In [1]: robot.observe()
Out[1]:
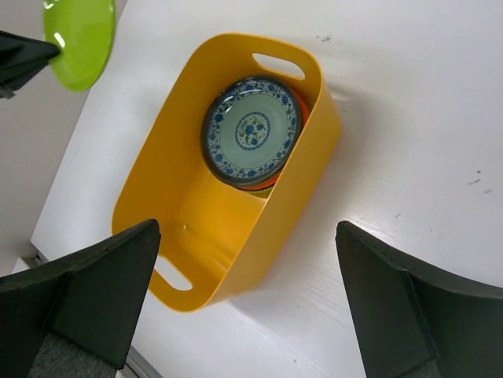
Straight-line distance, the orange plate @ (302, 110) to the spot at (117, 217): 28.1 cm.
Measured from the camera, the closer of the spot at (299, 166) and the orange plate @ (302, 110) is the spot at (299, 166).
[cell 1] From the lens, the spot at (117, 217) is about 41.2 cm away.
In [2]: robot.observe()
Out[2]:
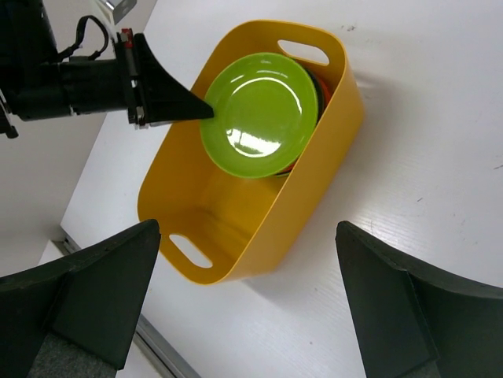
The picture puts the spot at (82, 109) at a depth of 33.2 cm.
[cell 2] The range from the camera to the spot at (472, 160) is 32.1 cm.
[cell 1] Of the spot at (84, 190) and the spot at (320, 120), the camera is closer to the spot at (320, 120).
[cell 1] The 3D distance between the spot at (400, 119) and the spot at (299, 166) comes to 14.5 cm.
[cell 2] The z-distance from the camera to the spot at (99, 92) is 32.8 cm.
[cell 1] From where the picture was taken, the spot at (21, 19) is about 61.8 cm away.
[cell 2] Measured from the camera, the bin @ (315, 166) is 33.6 cm away.
